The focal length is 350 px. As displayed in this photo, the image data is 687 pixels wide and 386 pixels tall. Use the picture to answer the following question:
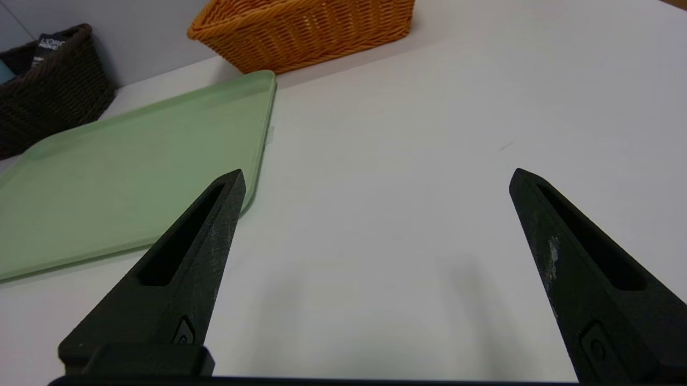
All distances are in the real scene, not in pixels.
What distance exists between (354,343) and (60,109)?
53.7 centimetres

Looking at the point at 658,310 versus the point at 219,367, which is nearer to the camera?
the point at 658,310

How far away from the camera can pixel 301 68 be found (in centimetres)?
44.7

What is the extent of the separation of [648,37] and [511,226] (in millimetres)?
239

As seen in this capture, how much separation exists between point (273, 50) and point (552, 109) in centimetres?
31.0

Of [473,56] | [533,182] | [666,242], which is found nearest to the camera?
[533,182]

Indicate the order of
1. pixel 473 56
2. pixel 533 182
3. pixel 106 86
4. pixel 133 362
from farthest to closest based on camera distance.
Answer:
pixel 106 86 → pixel 473 56 → pixel 533 182 → pixel 133 362

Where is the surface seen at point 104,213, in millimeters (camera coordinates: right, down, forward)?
(-232, 17, 332)

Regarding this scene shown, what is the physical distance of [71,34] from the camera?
1.814 feet

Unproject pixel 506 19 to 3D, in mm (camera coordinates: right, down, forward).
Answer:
(179, -197, 386)

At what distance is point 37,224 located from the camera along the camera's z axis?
1.155ft

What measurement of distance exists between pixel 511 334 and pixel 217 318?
0.168 meters

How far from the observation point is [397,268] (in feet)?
0.674

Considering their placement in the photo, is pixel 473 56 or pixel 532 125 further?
pixel 473 56

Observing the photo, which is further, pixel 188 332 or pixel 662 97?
pixel 662 97

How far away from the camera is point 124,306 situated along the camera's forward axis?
6.7cm

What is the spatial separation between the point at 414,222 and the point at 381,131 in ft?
0.355

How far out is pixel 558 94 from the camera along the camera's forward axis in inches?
10.83

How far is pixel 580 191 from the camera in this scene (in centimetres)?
20.7

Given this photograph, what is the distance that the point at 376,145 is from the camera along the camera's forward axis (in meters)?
0.293

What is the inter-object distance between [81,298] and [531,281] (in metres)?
0.310

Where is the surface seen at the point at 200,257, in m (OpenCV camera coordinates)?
(-0.035, 0.015, 0.083)

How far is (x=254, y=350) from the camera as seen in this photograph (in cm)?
19.5
